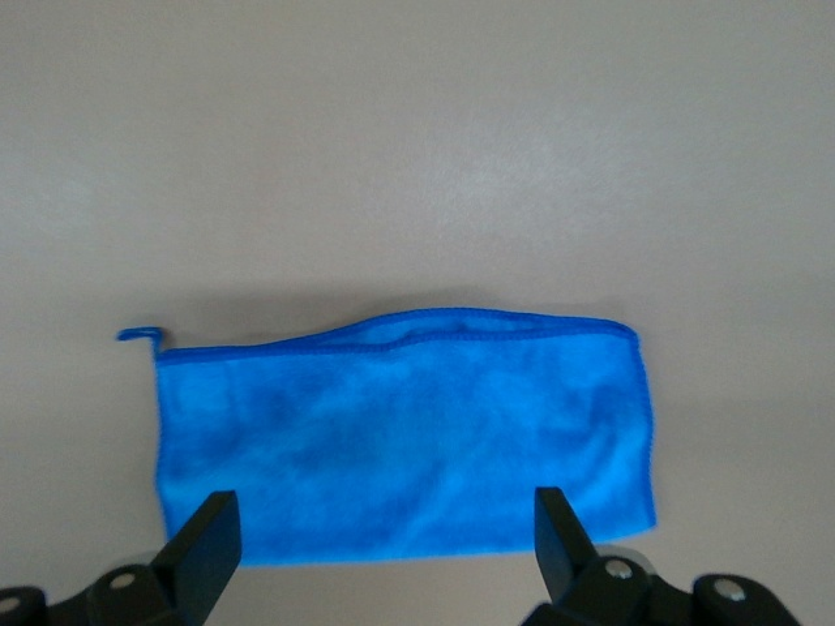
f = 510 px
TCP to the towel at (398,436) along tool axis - 14 centimeters
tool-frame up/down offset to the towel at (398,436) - 3 centimeters down
